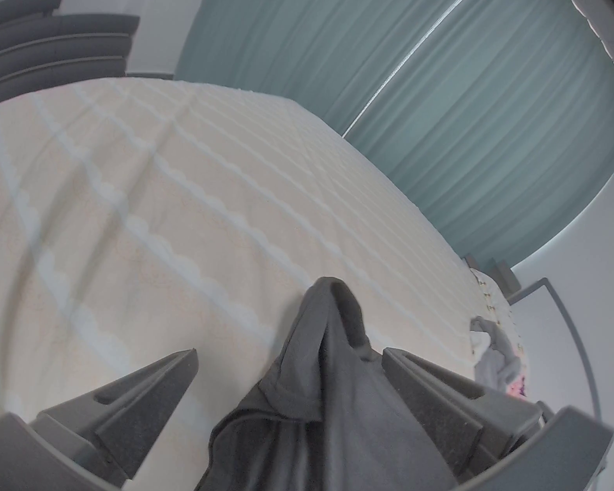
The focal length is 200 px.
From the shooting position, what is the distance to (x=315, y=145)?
0.547 meters

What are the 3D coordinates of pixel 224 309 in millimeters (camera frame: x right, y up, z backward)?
(-60, -47, -136)

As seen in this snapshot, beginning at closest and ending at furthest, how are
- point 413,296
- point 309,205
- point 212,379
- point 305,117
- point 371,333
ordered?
1. point 212,379
2. point 371,333
3. point 309,205
4. point 413,296
5. point 305,117

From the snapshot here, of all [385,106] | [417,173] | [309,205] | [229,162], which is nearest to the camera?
[229,162]

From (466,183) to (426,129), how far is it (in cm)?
45.4

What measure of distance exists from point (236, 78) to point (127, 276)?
1852 millimetres

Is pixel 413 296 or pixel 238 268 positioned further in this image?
pixel 413 296

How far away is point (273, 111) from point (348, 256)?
55.5 cm

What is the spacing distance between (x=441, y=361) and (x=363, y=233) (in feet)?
0.861

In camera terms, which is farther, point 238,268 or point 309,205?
point 309,205

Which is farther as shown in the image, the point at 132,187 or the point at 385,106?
the point at 385,106

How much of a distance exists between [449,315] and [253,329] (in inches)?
18.68

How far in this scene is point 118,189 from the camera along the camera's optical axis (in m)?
0.130

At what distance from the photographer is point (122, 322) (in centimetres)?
8.8

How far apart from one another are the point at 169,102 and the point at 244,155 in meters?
0.189

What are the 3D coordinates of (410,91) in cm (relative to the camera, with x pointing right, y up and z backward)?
(64.1, 93.6, -99.0)

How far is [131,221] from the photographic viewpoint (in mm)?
125

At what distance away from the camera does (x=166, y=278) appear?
0.121 meters

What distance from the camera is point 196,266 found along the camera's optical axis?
0.142 m

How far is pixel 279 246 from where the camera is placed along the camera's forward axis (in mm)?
210

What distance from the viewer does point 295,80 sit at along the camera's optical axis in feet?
3.900

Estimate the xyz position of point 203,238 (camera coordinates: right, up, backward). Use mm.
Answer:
(-88, 6, -160)

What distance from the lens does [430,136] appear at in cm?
109.6
